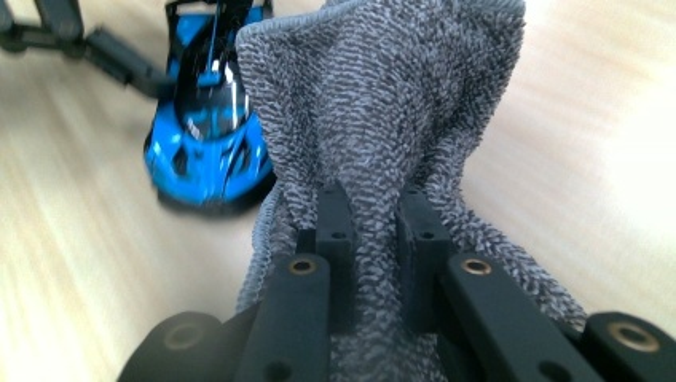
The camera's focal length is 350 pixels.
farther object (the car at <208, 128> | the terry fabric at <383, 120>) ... The car.
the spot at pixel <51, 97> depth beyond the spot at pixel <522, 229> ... 6.6cm.
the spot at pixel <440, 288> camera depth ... 6.6cm.
